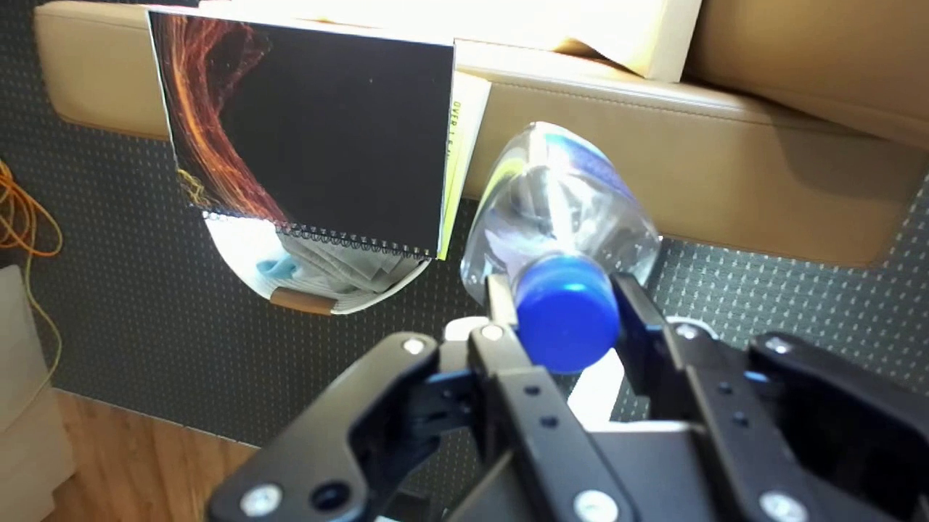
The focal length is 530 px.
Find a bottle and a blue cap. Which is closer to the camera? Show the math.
Bottle: at (562, 229), depth: about 20.0 cm
Blue cap: at (566, 301), depth: about 15.6 cm
Comparison: 15.6 < 20.0
Closer: blue cap
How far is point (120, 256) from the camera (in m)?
1.42
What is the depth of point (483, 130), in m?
0.39
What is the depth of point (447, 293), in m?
1.22
